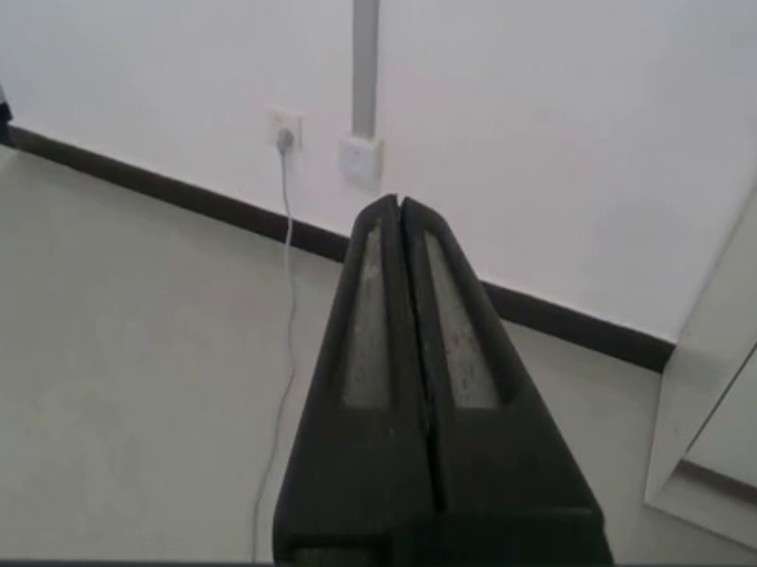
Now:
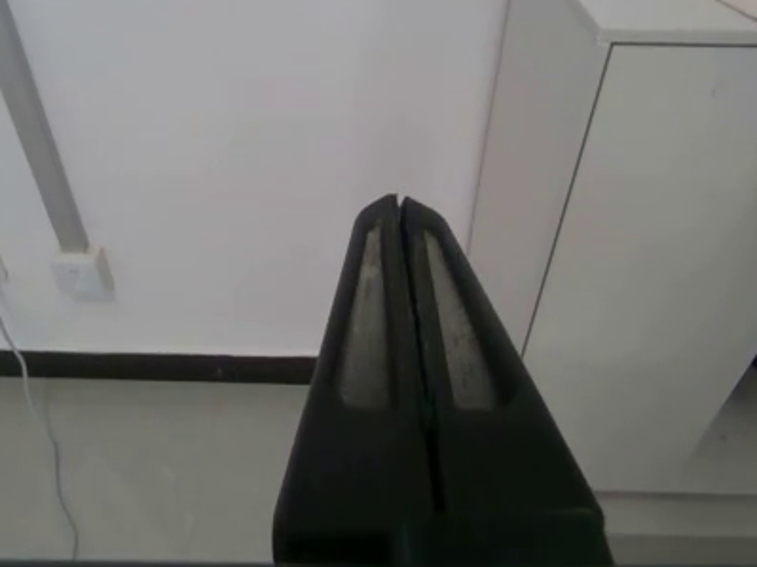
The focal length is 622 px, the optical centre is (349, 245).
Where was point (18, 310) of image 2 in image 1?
[300, 178]
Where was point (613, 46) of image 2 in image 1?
out of view
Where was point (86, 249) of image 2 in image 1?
[370, 137]
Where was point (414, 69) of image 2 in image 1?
[729, 15]
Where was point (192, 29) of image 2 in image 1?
out of view
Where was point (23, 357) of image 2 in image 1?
[292, 225]
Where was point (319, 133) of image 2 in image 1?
[611, 66]
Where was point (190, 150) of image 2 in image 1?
[487, 62]
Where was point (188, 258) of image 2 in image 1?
[452, 165]
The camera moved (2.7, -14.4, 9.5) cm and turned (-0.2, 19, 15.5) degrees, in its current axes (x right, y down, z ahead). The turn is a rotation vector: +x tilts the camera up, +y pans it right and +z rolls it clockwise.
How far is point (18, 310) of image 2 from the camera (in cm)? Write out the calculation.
In image 1: (300, 178)
Lens distortion: small
With the camera's turn undone = (300, 178) rotated by (0.2, -19, -15.5) degrees = (62, 216)
Parallax in y = 216 - 310 = -94 px
Pixels from centre = 216 - 245 = -29 px
Depth = (focal length × move down - pixels from centre × move ahead) / parallax = (622 × (-14.4) - (-29) × 9.5) / (-94) = (-8956.8 - (-275.5)) / (-94) = -8681.3 / (-94) = 92.4 cm
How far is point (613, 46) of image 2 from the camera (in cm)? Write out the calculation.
In image 1: out of view, so can't triangulate
Estimated depth ≈ 41.2 cm
